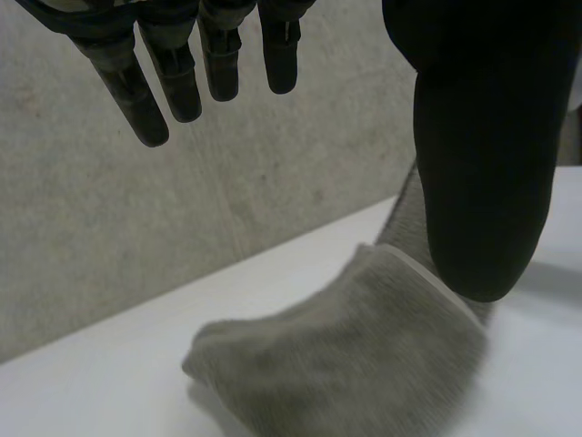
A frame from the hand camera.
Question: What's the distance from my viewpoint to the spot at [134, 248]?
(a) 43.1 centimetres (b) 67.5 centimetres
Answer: b

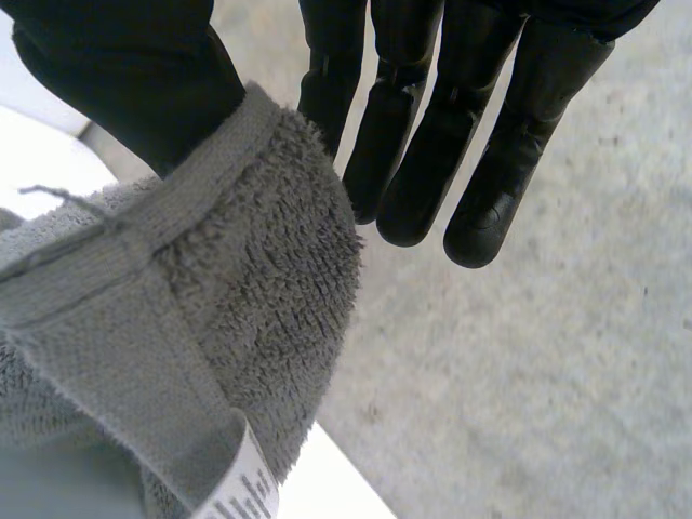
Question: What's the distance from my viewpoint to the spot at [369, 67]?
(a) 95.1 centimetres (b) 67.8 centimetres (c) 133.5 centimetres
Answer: b

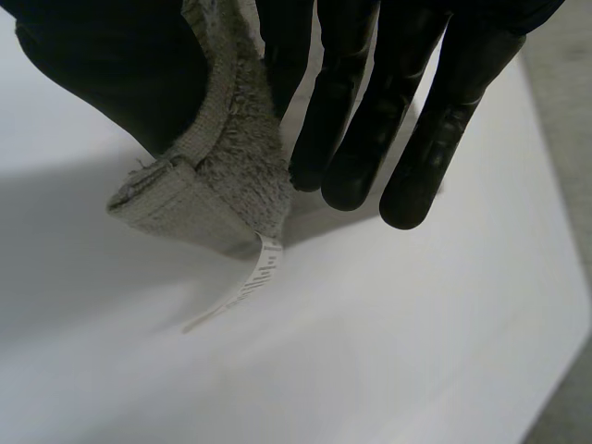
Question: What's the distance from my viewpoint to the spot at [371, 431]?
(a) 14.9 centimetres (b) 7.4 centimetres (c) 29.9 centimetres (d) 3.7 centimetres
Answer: c

